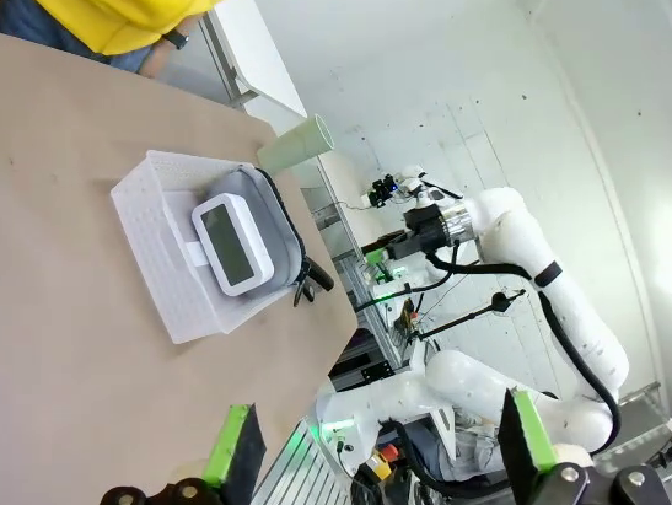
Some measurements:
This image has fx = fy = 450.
| farther from viewpoint the spot at pixel column 293, row 208 vs the spot at pixel column 231, row 466 | spot at pixel column 293, row 208 |
| the spot at pixel column 193, row 339/the spot at pixel column 365, row 1 farther from lens | spot at pixel column 365, row 1 |
| spatial distance the spot at pixel column 365, row 1 to the spot at pixel column 97, row 343 (centimetres) | 294.9 |
